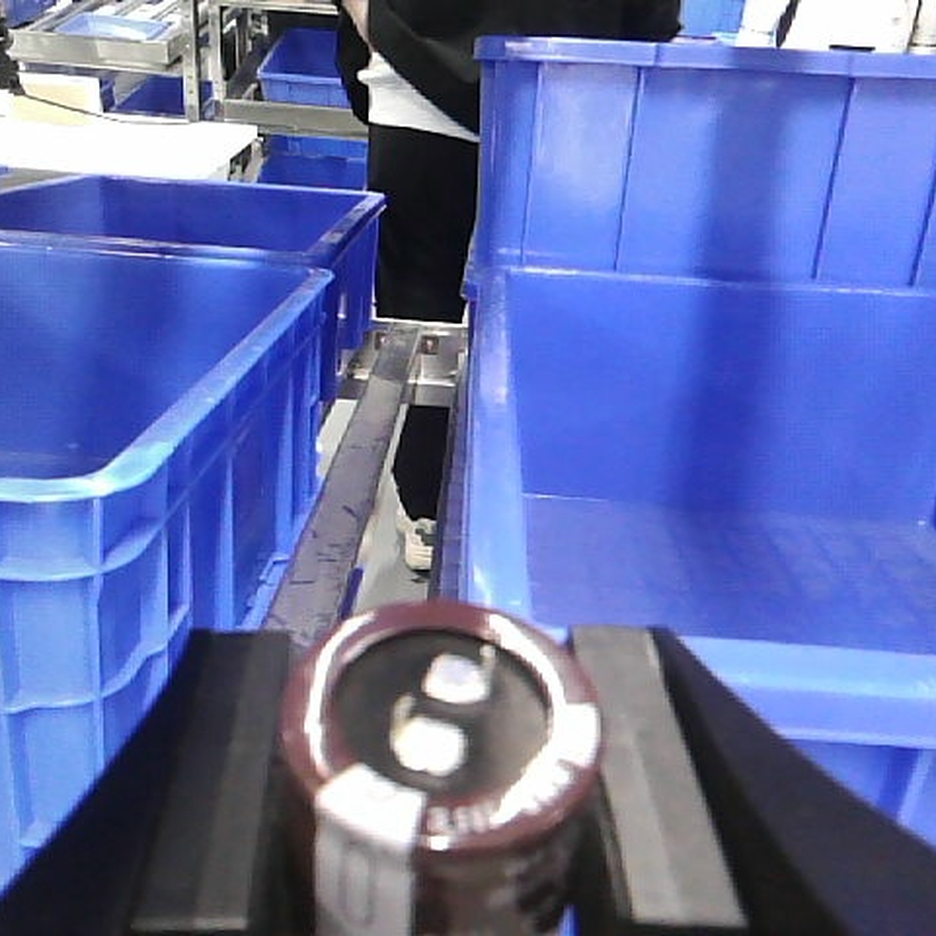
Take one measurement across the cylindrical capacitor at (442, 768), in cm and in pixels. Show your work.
Actual size ≈ 2.6 cm
Endpoints: (287, 768), (595, 768)
Size in the image = 595 − 287 = 308 px
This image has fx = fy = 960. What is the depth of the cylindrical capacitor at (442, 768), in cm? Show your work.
Depth = focal length × actual size ÷ size in the image = 960 × 2.6 ÷ 308 = 8.1 cm
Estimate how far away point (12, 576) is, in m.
0.279
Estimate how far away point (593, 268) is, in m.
0.649
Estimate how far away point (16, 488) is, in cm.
27.2
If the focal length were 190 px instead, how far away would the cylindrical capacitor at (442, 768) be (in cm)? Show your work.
Depth = focal length × actual size ÷ size in the image = 190 × 2.6 ÷ 308 = 1.6 cm
